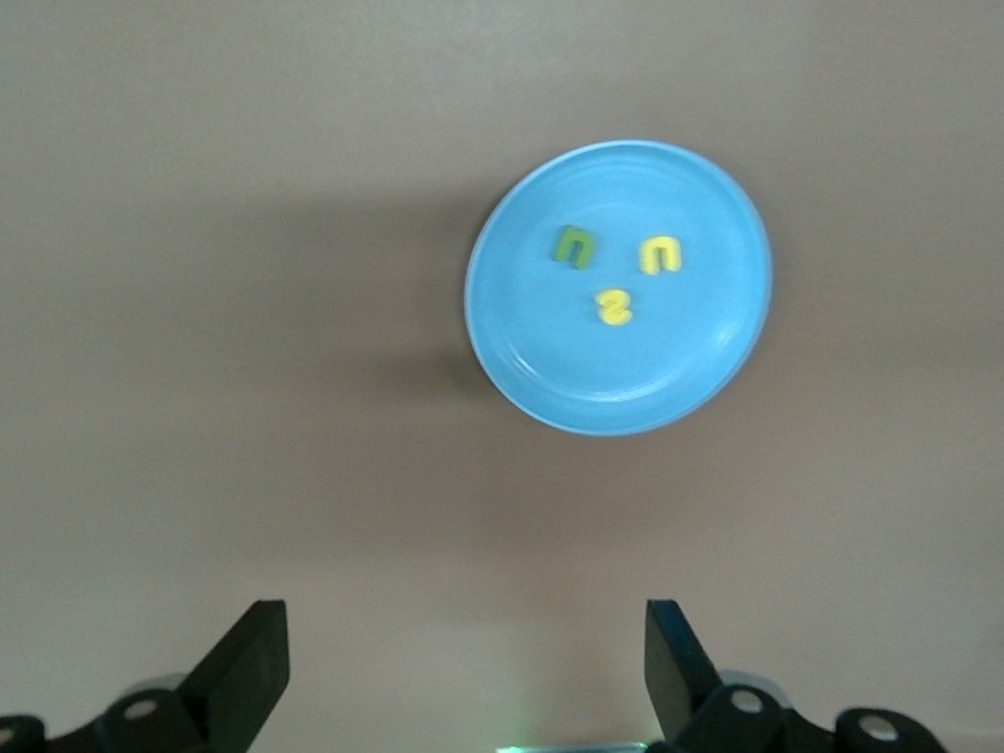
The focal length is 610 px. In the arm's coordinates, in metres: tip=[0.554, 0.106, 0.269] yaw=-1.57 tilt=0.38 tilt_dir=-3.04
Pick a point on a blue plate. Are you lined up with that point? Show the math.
Blue plate: pixel (618, 291)
Going straight down, the gripper lands at: (472, 305)
Gap right in the picture ≈ 0.098 m
Gap up in the picture ≈ 0.002 m
Picture right, in the arm's axes = (cos(yaw), sin(yaw)) = (cos(-1.57), sin(-1.57)) = (0.001, -1.000)
Picture up, in the arm's axes = (-sin(yaw), cos(yaw)) = (1.000, 0.001)
Move = gap right · picture right + gap up · picture up = 0.098 · (0.001, -1.000) + 0.002 · (1.000, 0.001) = (0.002, -0.098) m
Target = tip + move = (0.554, 0.106) + (0.002, -0.098) = (0.556, 0.008) m
Length of the move = √(0.002² + (-0.098)²) = 0.098 m
Lined up (within 0.02 m)? 0.098 ≥ 0.02, so no
